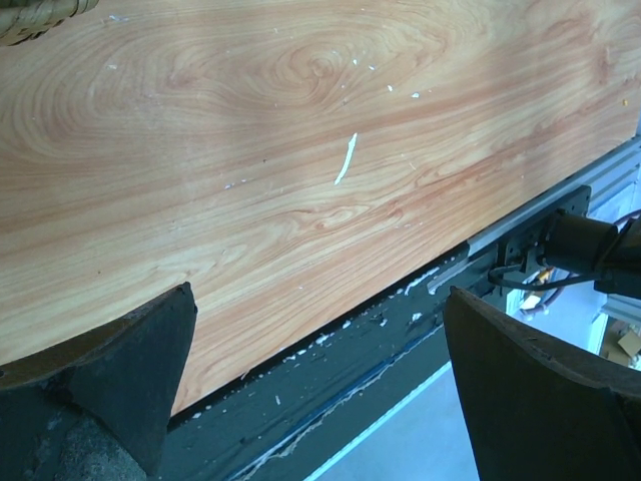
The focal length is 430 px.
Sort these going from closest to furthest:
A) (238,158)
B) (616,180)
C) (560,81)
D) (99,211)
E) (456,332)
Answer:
(456,332), (99,211), (238,158), (560,81), (616,180)

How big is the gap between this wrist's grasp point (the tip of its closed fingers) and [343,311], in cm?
16.6

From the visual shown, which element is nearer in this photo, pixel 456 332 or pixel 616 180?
pixel 456 332

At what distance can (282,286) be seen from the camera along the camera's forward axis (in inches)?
10.56

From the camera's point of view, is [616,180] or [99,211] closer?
[99,211]

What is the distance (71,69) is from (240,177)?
0.289 feet

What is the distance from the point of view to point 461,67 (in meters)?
0.32

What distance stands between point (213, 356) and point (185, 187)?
10.1 centimetres

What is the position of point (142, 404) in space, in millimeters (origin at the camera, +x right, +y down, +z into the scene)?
(-43, 40, 105)

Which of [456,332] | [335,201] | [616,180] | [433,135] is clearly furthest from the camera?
[616,180]

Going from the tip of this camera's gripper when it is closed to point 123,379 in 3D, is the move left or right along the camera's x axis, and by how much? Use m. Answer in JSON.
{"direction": "left", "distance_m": 0.043}

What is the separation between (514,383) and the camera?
9.5 centimetres

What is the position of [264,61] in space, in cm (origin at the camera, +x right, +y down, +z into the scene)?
(-2.8, -8.9, 21.7)

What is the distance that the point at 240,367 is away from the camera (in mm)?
266

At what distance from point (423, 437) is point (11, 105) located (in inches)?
17.61

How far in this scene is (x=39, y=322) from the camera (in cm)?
18.5

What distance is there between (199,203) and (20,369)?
145mm

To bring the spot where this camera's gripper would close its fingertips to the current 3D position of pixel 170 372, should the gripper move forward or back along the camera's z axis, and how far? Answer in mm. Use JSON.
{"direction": "back", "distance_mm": 25}

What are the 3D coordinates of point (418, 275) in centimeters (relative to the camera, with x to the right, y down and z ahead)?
(8.2, 2.9, 36.2)

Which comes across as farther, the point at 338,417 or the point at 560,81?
the point at 560,81

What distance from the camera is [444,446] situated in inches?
19.32

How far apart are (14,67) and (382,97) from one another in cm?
19.3

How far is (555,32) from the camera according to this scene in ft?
1.27

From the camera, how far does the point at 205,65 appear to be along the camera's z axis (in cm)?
19.9

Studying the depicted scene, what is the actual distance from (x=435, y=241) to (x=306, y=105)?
175 mm

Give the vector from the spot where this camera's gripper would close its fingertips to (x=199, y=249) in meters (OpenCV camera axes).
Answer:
(-0.062, -0.015, 0.075)

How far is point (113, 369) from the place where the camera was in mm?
90
